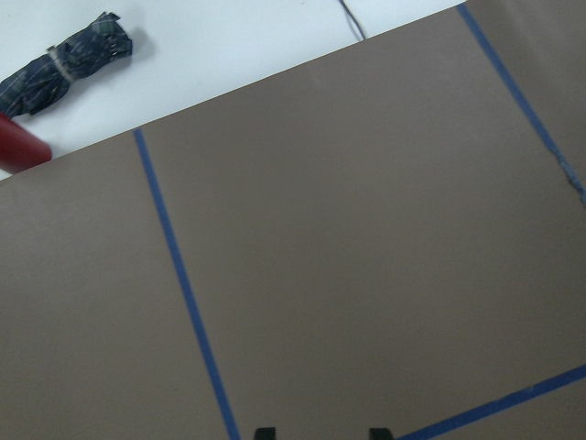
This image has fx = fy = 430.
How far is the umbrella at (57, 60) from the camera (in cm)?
62.4
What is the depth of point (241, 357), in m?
0.409
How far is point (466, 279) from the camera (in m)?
0.408
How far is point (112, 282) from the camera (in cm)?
43.9
